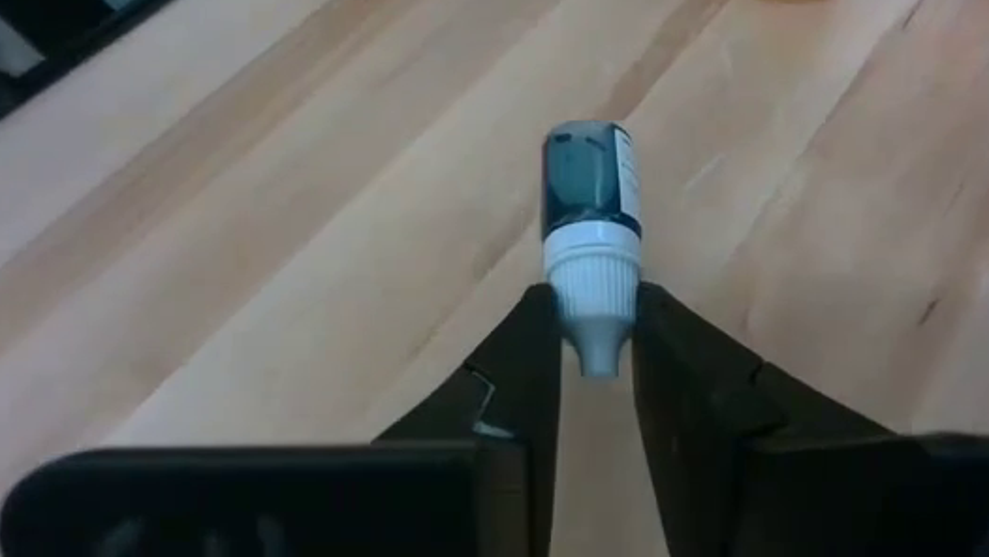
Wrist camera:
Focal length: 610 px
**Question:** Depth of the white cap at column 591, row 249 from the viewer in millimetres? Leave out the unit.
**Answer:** 101

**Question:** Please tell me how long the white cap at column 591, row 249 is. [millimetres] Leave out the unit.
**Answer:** 25

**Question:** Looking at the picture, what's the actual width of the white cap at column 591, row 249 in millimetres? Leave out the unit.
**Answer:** 12

